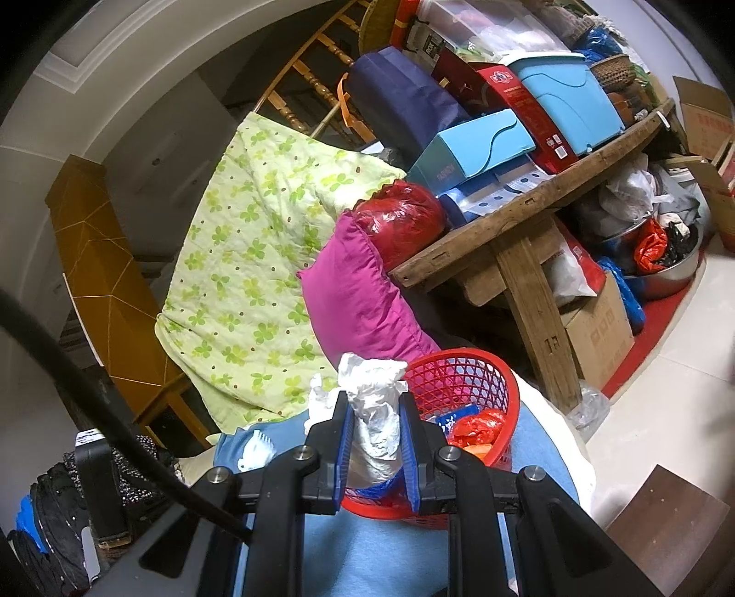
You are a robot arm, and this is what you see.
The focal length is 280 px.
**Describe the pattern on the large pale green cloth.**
It is printed with green leaves or flowers scattered over a pale yellow-green background.

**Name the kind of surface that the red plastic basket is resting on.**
It is resting on a surface covered with blue fabric.

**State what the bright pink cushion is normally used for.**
It is normally used for resting or leaning against comfortably.

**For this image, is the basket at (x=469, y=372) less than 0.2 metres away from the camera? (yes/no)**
No.

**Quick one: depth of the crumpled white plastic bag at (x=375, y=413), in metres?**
0.121

